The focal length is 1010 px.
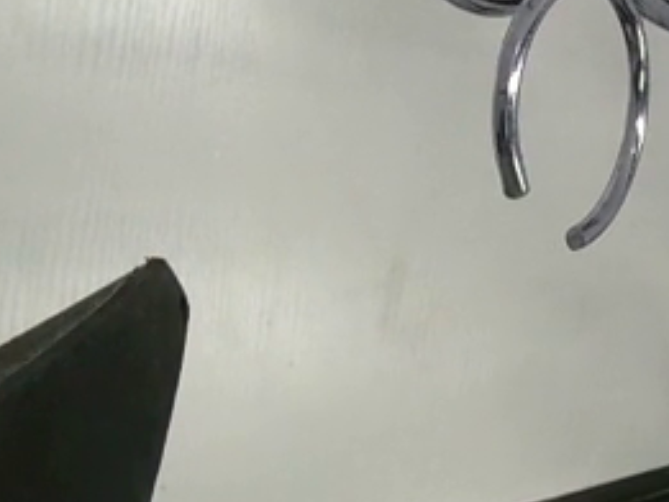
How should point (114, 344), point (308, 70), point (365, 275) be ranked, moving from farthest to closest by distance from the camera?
point (365, 275)
point (308, 70)
point (114, 344)

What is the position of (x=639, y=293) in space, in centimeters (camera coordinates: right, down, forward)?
(19.8, 2.8, 63.3)

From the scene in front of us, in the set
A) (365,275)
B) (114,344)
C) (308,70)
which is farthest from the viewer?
(365,275)

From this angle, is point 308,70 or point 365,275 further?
point 365,275

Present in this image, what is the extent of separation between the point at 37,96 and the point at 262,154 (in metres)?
0.10

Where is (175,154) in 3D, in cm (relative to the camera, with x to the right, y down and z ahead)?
(-6.1, -3.8, 40.8)

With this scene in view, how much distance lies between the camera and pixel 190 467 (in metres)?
0.44

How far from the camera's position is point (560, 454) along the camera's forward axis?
612mm

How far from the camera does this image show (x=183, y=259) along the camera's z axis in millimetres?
421

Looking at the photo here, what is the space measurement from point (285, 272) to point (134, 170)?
87 mm

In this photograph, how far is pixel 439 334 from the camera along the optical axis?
1.717ft

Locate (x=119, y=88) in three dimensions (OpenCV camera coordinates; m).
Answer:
(-0.078, -0.061, 0.388)

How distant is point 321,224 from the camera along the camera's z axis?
460mm

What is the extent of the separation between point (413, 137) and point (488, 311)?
0.12 meters

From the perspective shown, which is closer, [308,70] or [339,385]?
[308,70]

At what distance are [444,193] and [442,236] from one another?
23mm

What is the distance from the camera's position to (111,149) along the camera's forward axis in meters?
0.39

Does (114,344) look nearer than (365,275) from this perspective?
Yes

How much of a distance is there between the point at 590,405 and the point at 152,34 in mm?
372

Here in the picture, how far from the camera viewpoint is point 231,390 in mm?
449

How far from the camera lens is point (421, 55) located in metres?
0.48

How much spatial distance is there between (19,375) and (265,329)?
1.127 ft

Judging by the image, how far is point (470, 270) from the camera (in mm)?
527
